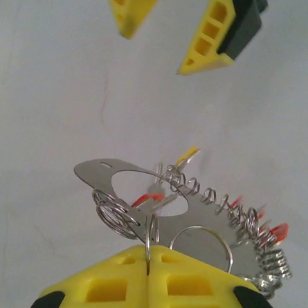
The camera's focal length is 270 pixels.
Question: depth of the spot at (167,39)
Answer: 37.3 centimetres

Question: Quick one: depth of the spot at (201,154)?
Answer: 34.8 centimetres

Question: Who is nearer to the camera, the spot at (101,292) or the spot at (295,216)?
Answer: The spot at (101,292)

